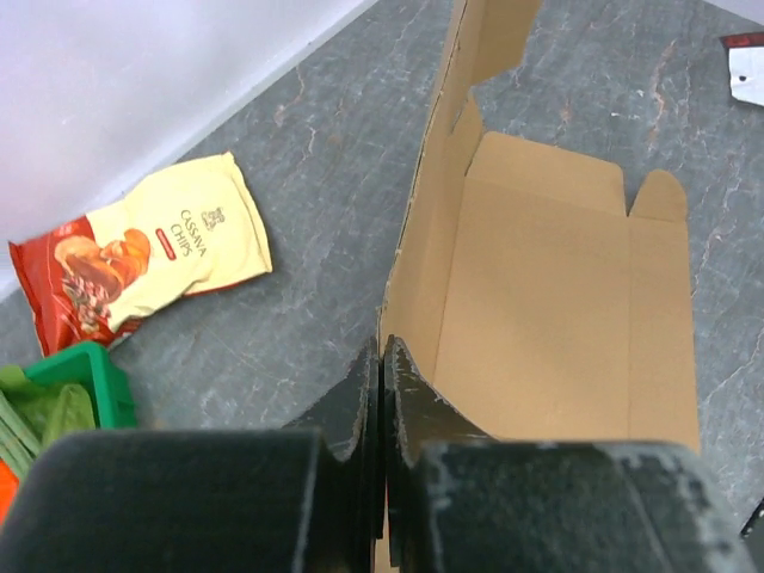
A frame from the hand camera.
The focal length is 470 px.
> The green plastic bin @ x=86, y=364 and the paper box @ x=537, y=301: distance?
44.5cm
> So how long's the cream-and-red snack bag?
26.0cm
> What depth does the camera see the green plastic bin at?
45.2cm
